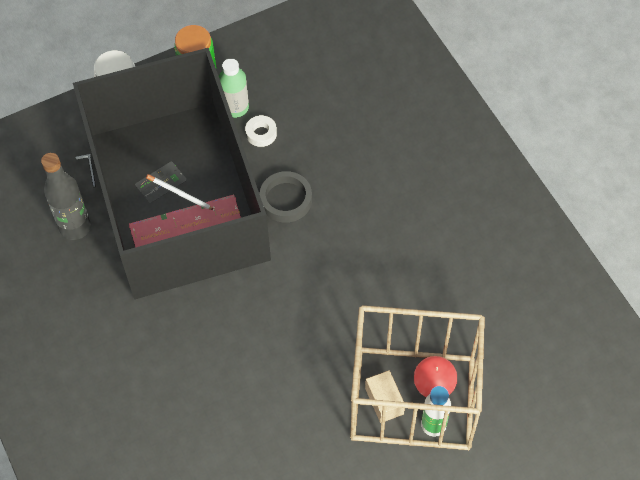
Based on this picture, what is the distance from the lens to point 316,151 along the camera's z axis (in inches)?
95.16

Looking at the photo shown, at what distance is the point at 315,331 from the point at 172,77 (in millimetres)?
560

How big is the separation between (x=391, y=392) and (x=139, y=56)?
1.847 m

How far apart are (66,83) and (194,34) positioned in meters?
1.344

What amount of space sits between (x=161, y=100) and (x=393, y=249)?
538 millimetres

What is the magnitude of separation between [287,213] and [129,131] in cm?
37.2

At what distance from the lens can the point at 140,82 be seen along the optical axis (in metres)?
2.343

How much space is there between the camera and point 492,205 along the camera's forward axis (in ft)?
7.723

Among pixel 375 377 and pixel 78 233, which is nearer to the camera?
pixel 375 377

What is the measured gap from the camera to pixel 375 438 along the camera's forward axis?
2123 mm

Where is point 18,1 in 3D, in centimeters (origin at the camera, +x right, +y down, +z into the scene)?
(-91.1, -72.1, 376.2)

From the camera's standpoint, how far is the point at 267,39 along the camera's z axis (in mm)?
2550

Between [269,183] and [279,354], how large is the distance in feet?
1.125

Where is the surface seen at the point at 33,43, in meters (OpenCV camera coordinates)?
(-0.848, -0.582, 3.685)

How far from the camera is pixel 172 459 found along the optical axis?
2120mm

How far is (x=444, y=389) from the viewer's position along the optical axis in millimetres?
2028

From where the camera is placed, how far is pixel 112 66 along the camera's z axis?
2.363 m

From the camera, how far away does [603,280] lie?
2275 millimetres

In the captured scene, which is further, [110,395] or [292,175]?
[292,175]

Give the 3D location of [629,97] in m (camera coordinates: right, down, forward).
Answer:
(0.886, -0.408, 3.565)
